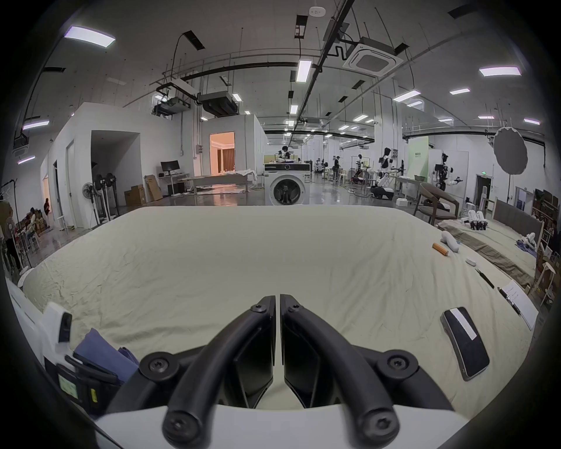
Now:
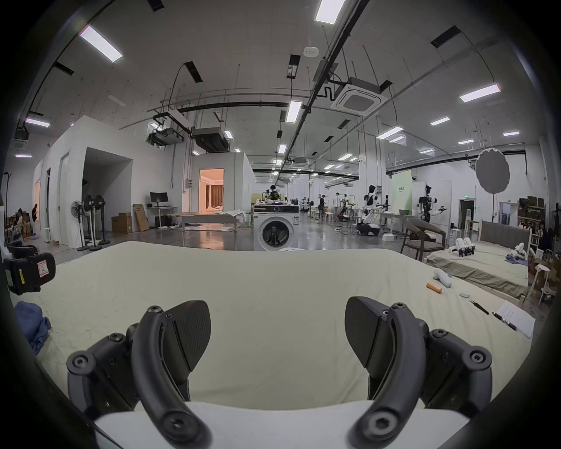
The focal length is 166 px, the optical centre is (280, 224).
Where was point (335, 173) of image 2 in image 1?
[350, 135]
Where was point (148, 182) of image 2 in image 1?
[158, 153]
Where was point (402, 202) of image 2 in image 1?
[418, 168]
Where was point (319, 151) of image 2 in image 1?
[333, 111]
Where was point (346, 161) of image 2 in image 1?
[362, 122]
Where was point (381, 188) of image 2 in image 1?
[397, 152]
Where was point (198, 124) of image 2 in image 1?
[204, 90]
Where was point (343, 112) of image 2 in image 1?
[357, 73]
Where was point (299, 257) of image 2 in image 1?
[305, 211]
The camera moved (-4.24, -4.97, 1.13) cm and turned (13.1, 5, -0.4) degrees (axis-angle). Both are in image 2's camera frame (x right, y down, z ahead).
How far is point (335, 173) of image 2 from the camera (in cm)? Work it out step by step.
Match in image 1: (350, 135)
Lens distortion: too large to triangulate
Depth ~ 821.3 cm
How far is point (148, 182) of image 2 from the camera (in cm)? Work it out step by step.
Match in image 1: (158, 153)
Lens distortion: too large to triangulate
Depth ~ 460.2 cm
